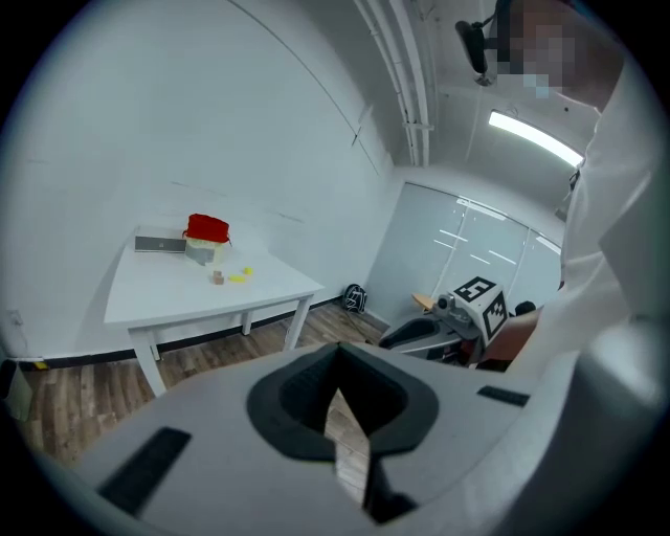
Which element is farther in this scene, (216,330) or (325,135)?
(325,135)

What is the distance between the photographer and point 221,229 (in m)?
0.560

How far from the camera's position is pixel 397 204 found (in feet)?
8.063

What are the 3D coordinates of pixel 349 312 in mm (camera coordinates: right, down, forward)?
(208, 712, 2447)

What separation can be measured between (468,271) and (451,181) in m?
1.450

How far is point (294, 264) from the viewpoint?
56.11 inches

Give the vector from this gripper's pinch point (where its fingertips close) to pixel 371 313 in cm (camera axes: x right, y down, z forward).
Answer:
(62.3, 77.3, 263.6)

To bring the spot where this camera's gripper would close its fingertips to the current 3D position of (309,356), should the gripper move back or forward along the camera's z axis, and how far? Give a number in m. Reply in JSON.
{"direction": "back", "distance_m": 0.023}

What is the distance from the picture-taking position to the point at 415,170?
226.2cm

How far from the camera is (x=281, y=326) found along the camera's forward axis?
145.3 centimetres

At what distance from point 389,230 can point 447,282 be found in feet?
4.081

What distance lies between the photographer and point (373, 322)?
2421 millimetres

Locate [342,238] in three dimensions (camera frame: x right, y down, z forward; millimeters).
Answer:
(85, -371, 1952)

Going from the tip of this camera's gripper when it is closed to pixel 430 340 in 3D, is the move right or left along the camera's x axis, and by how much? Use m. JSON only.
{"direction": "right", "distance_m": 0.114}

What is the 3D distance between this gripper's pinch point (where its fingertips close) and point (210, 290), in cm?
52.0

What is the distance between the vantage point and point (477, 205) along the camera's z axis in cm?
186.3

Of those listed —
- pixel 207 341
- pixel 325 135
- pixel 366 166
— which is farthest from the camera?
pixel 366 166

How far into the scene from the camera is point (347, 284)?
8.804 ft

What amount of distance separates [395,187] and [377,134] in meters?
1.013

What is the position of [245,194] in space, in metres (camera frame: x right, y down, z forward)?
(-0.536, -0.437, 0.813)

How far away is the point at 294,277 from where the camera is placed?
825 mm

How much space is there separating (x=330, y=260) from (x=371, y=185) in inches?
46.32

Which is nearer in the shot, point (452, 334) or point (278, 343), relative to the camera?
point (452, 334)

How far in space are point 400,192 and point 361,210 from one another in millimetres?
959

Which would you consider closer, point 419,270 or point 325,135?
point 325,135

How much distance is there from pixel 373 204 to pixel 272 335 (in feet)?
7.164

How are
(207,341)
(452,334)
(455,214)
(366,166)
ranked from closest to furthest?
(452,334) < (207,341) < (366,166) < (455,214)
